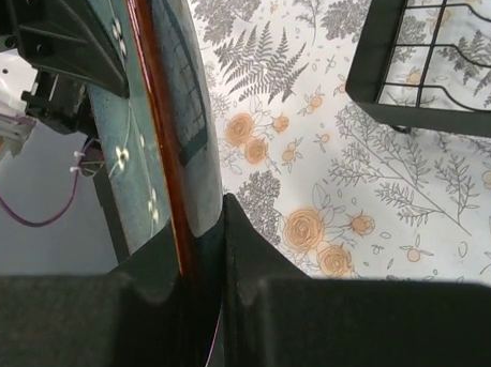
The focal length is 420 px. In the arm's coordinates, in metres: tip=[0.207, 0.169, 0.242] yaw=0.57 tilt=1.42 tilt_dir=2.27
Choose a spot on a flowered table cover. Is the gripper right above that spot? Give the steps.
Flowered table cover: pixel (356, 198)
Spot straight below the gripper: (419, 290)
Error right in the picture ≈ -0.035 m
Error up in the picture ≈ 0.079 m
Picture right, in the arm's axes = (cos(yaw), sin(yaw)) = (cos(0.57), sin(0.57)) = (0.842, 0.540)
Picture up, in the arm's axes = (-sin(yaw), cos(yaw)) = (-0.540, 0.842)
Move = error right · picture right + error up · picture up = -0.035 · (0.842, 0.540) + 0.079 · (-0.540, 0.842) = (-0.072, 0.048) m
New position = tip + move = (0.207, 0.169) + (-0.072, 0.048) = (0.135, 0.217) m
Length of the move = √((-0.072)² + 0.048²) = 0.087 m
Lined up (within 0.02 m)? 0.087 ≥ 0.02, so no
